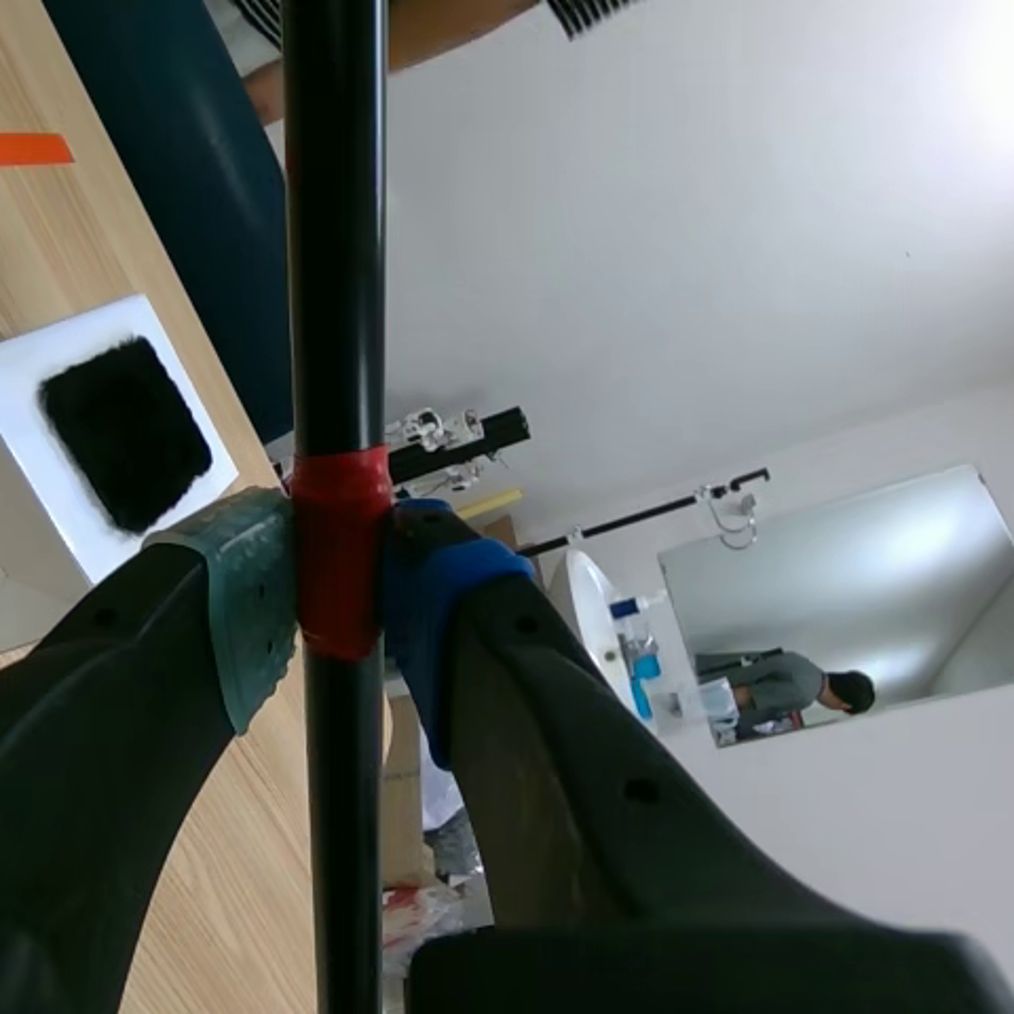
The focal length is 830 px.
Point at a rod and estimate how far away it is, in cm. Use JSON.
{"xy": [330, 36], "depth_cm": 9.7}
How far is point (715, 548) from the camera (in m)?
2.73
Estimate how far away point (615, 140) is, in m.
1.64
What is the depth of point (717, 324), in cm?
213.9
